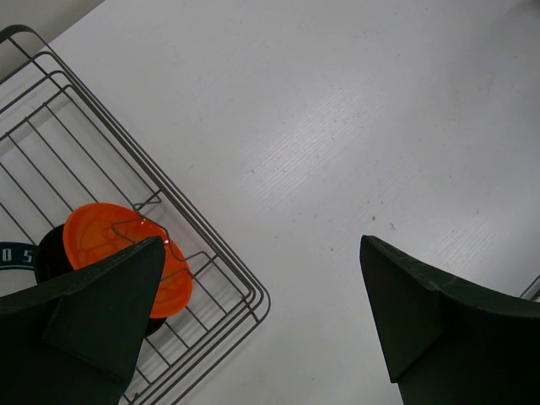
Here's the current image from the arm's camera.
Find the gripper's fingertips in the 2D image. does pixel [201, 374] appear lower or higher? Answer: lower
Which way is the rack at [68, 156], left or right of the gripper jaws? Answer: left
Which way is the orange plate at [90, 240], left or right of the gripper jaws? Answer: left
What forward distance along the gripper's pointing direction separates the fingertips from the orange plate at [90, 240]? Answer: 10.0 centimeters
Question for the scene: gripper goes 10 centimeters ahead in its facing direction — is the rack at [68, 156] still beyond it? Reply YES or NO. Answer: YES
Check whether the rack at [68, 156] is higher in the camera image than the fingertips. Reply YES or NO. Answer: YES
